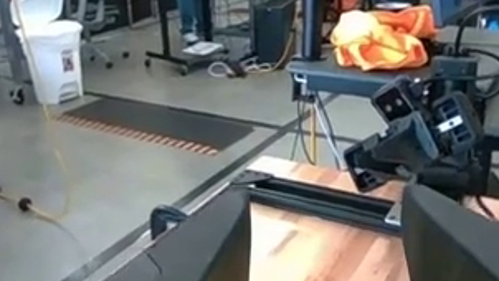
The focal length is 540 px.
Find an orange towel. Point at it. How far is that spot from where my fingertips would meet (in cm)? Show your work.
Where the fingertips would meet: at (328, 208), depth ~ 11.0 cm
Orange towel: at (375, 37), depth ~ 121.5 cm
Ahead = object depth - fingertip depth = 121.5 - 11.0 = 110.5 cm
Right of the fingertips ~ 20.9 cm
Down from the fingertips ~ -19.5 cm
Straight-line distance = sqrt(ahead**2 + right**2 + down**2) = sqrt(110.5**2 + 20.9**2 + (-19.5)**2) = 114.1 cm
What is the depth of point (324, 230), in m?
0.866
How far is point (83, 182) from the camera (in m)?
3.028
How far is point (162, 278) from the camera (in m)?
0.067
